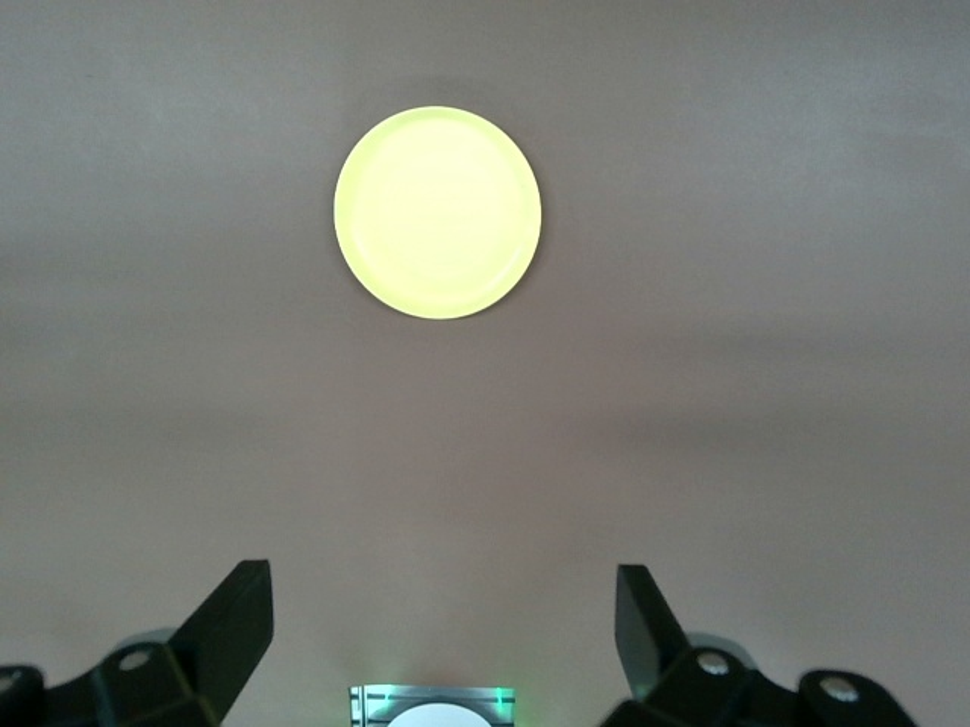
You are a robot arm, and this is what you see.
### Camera distance of the yellow plate? Report lengths in centimeters.
53.6 cm

### Can I get the width of the yellow plate? Report lengths in centimeters.
18.6 cm

